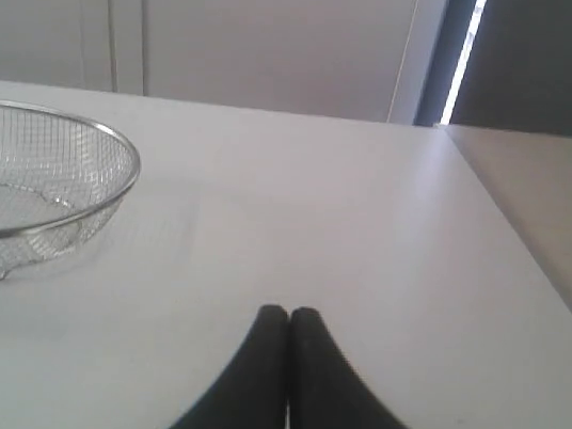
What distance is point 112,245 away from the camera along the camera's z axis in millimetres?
431

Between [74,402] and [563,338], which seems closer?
[74,402]

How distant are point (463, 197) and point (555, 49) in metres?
0.402

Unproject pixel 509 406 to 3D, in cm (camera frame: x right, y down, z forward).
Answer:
(13.9, 11.9, 33.0)

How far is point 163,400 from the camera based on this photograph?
0.310m

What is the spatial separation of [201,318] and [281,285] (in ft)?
0.229

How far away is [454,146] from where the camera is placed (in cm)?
68.6

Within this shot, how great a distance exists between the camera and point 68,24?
91.3 cm

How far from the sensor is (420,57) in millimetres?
913

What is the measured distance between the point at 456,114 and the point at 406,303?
562mm

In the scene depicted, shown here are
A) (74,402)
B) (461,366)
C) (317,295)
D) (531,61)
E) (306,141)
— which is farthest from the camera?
(531,61)

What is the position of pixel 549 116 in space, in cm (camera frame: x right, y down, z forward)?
(42.8, -15.9, 86.0)

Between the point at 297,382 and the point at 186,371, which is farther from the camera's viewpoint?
the point at 186,371

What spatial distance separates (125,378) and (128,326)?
0.044m

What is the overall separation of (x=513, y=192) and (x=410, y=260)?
8.39 inches

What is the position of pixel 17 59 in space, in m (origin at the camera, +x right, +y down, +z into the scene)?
(-0.478, -0.277, 0.947)

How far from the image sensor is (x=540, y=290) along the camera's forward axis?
436mm

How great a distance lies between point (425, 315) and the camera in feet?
1.295

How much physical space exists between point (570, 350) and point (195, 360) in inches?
10.37

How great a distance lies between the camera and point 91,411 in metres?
0.300

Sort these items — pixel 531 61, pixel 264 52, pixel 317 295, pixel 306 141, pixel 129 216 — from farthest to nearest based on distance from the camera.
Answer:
1. pixel 264 52
2. pixel 531 61
3. pixel 306 141
4. pixel 129 216
5. pixel 317 295

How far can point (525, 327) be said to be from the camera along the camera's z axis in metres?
0.395

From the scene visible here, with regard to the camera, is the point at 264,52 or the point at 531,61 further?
the point at 264,52
